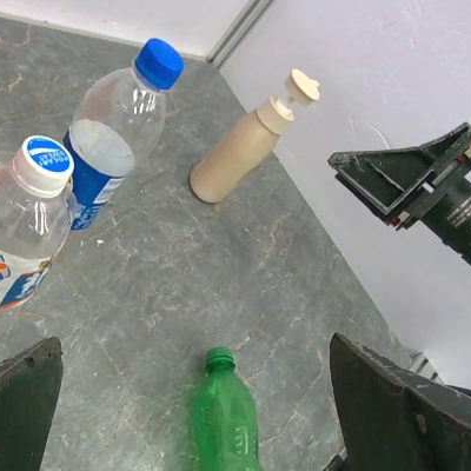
Prompt: Which of the bottles at (226, 430) and the blue cap at (159, 59) is the camera farther from?
Response: The bottles.

Prompt: Give your best guess for how wide the blue cap at (159, 59) is. I need it in centimeters.
Response: 3.0 cm.

Prompt: Please report the distance between the lens and the blue-rimmed cap at (44, 160). I need it in centimeters.
Response: 24.7 cm.

